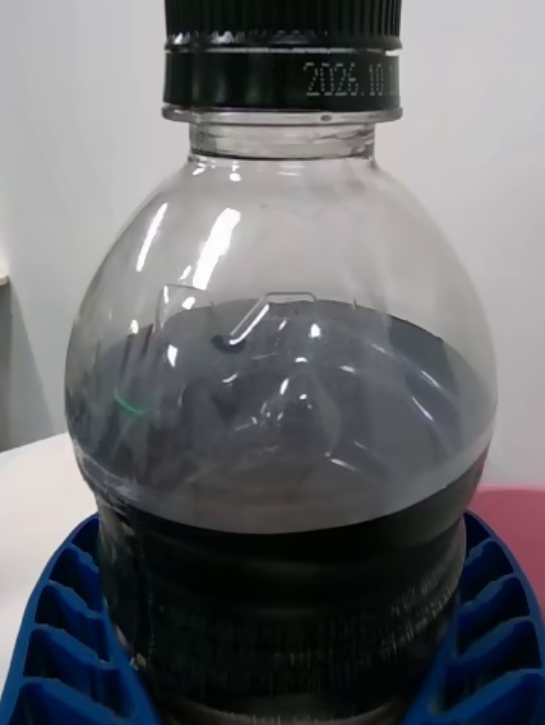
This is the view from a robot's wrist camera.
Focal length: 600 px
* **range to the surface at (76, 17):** 34.8 inches
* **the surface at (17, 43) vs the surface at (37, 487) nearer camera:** the surface at (37, 487)
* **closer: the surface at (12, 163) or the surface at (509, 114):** the surface at (509, 114)
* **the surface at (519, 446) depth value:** 17.6 inches
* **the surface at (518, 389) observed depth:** 17.1 inches
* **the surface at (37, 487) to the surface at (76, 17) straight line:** 27.9 inches
